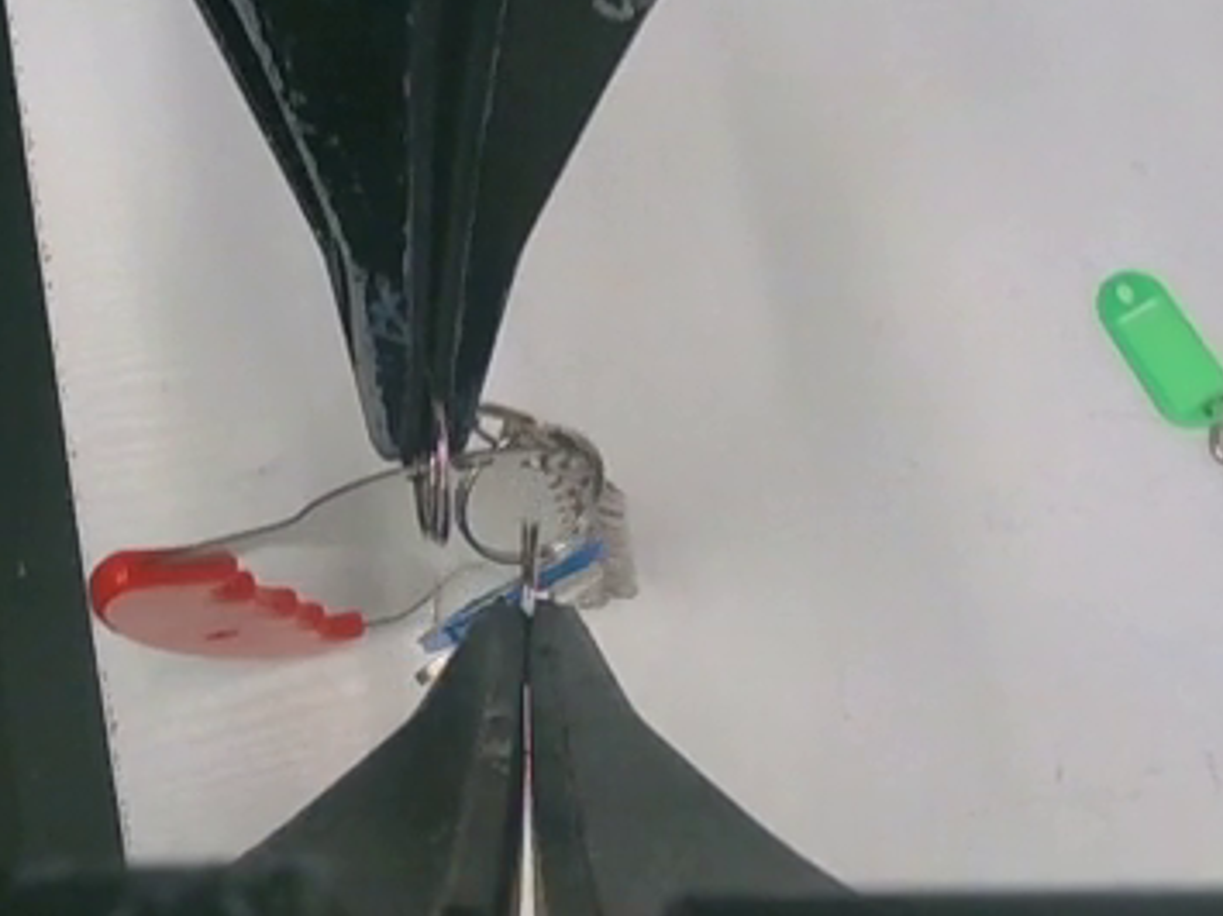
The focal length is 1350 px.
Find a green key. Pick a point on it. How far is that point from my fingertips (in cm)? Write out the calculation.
Where the fingertips would meet: at (525, 638), depth ≈ 14.9 cm
Green key: at (1142, 315), depth ≈ 37.0 cm
Forward = object depth − fingertip depth = 37.0 − 14.9 = 22.1 cm
Right of the fingertips ≈ 16.8 cm
Down from the fingertips ≈ -6.3 cm
Total distance = √(forward² + right² + down²) = √(22.1² + 16.8² + (-6.3)²) = 28.5 cm
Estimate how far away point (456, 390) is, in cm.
17.3
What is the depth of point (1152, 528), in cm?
35.9
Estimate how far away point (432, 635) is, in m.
0.318
